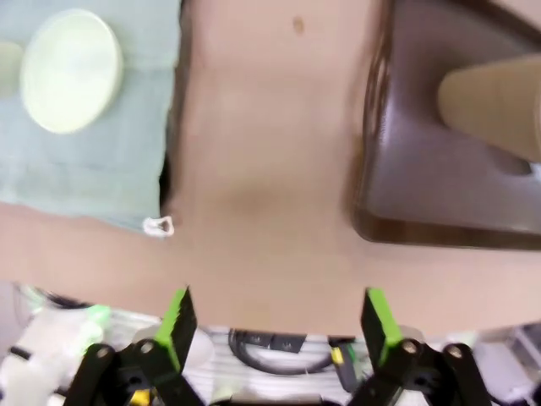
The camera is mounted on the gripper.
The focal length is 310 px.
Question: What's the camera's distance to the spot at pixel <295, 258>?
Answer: around 33.9 centimeters

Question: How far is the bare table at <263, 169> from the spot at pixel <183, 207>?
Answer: around 9.5 centimeters

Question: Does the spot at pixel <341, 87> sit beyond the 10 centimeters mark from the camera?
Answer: yep

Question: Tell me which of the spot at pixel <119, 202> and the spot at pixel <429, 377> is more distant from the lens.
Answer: the spot at pixel <119, 202>

